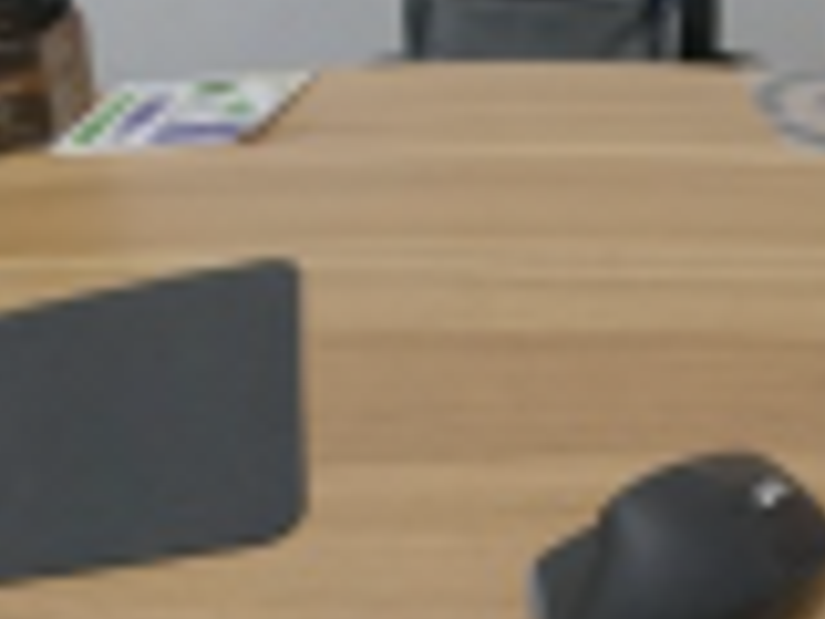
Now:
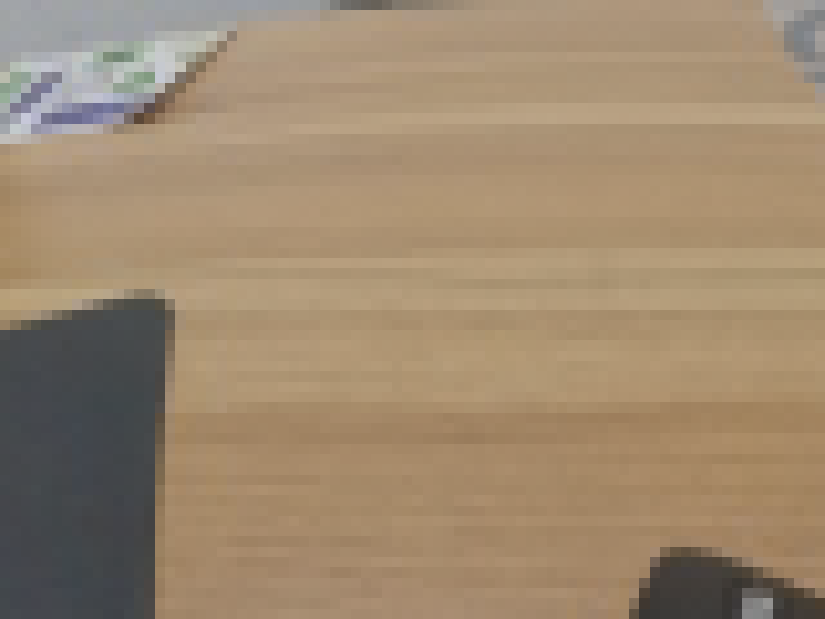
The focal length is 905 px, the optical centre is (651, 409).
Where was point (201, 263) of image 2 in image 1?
[311, 241]
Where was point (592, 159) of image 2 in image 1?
[607, 182]
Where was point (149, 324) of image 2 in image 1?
[281, 278]
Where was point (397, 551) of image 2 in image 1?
[477, 410]
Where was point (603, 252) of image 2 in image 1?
[614, 243]
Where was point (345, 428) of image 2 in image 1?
[438, 342]
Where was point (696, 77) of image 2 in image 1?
[686, 126]
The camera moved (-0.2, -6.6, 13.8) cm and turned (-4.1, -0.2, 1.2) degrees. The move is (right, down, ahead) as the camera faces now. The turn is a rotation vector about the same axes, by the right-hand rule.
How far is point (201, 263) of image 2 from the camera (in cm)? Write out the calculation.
Same point in image 1: (311, 241)
Lens distortion: too large to triangulate
Depth by eye ≈ 34.2 cm
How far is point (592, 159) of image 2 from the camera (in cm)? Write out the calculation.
Same point in image 1: (607, 182)
Lens distortion: small
Without the rotation = (607, 182) rotated by (4.1, 0.2, -1.2) degrees = (604, 113)
Shift in y = 113 − 159 = -46 px
Pixels from centre = 113 − 409 = -296 px
Depth = (focal length × move down − pixels from centre × move ahead) / shift = (905 × (-6.6) − (-296) × 13.8) / (-46) = (-5973 − (-4084.8)) / (-46) = -1888.2 / (-46) = 41.0 cm
